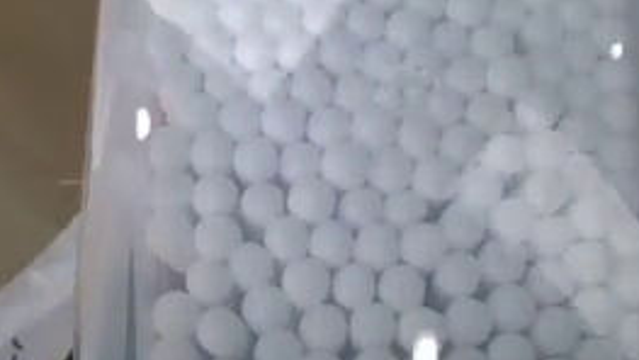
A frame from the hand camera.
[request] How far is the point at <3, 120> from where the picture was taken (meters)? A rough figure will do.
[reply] around 0.48 m
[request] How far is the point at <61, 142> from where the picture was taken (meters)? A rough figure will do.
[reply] around 0.47 m
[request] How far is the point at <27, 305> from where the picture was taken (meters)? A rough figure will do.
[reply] around 0.24 m
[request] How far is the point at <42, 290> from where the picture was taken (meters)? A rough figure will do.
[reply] around 0.24 m
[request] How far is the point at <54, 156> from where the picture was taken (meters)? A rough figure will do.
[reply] around 0.46 m
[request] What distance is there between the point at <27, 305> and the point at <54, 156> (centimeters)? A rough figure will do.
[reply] around 24 cm
